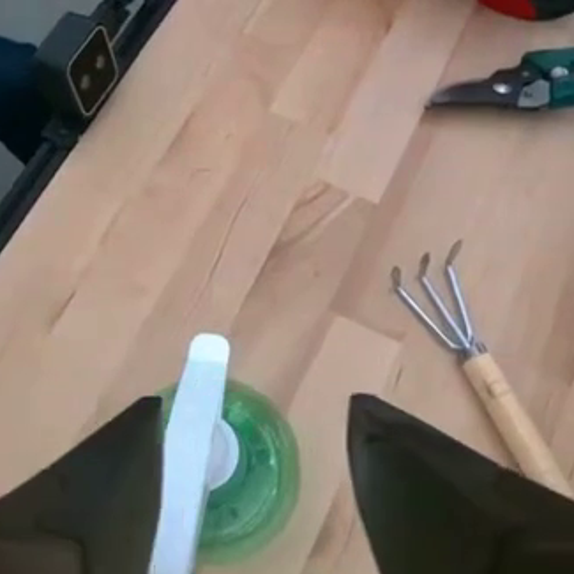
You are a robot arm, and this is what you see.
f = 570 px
Q: How much higher or lower than the tool line is the wooden-handled hand fork, as seen by the wrist camera (cm)? Use signs: + is down.
A: 10
Q: how far ahead along the gripper direction is the wooden-handled hand fork
Answer in cm.
A: 16
Q: How far sideways must you move the gripper to be aligned with the wooden-handled hand fork (cm)? Count right as positive.
A: 15
